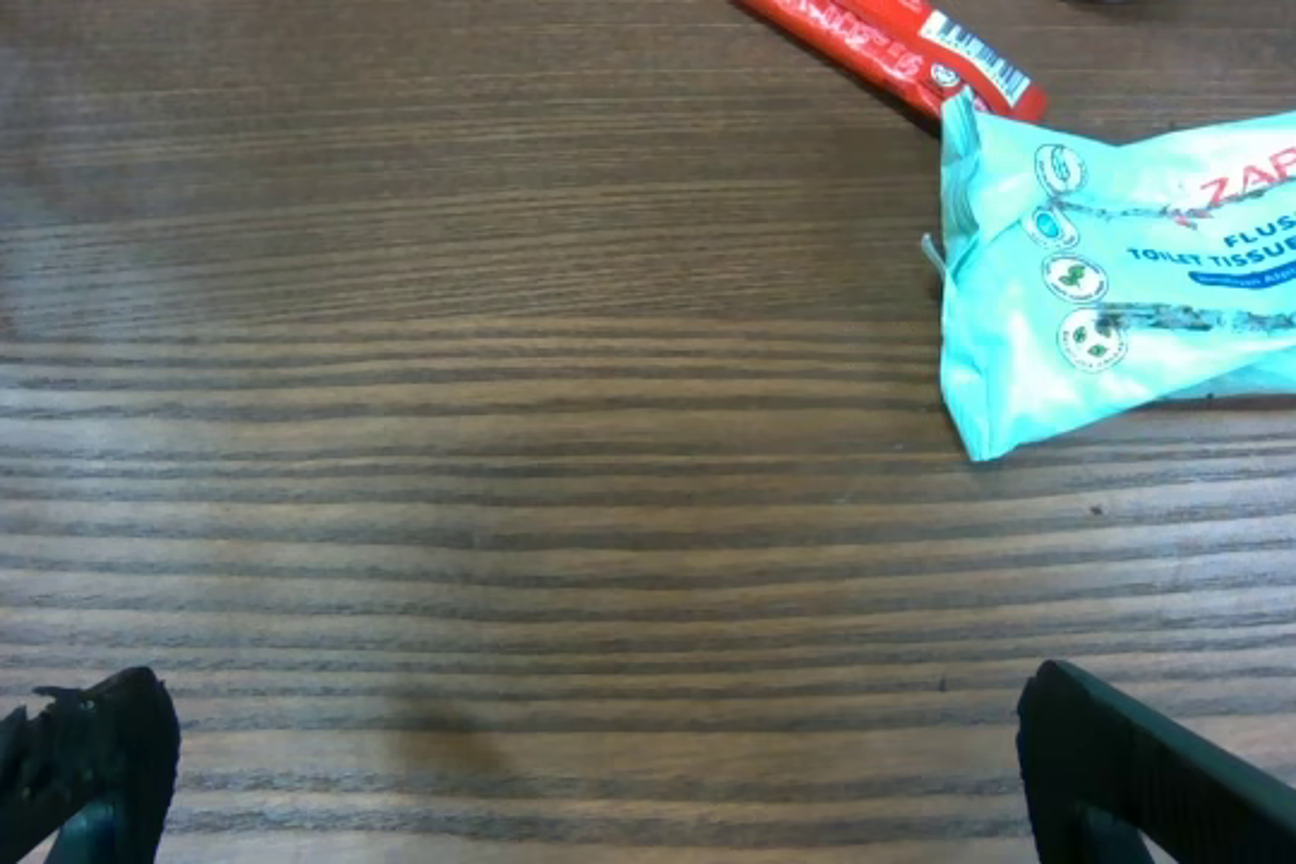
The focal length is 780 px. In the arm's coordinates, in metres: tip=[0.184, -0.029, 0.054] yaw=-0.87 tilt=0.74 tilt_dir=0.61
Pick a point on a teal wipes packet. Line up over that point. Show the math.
Teal wipes packet: pixel (1160, 267)
Going straight down, the gripper lands at: (581, 688)
Error right in the picture: about 0.126 m
Error up in the picture: about 0.092 m
Picture right, in the arm's axes = (cos(yaw), sin(yaw)) = (cos(-0.87), sin(-0.87)) = (0.645, -0.764)
Picture up, in the arm's axes = (-sin(yaw), cos(yaw)) = (0.764, 0.645)
Move = error right * picture right + error up * picture up = 0.126 * (0.645, -0.764) + 0.092 * (0.764, 0.645) = (0.152, -0.037) m
Target = tip + move = (0.184, -0.029) + (0.152, -0.037) = (0.336, -0.066) m
Distance to move = sqrt(0.152^2 + (-0.037)^2) = 0.156 m
Lined up before the move (within 0.02 m)? 0.156 >= 0.02, so no
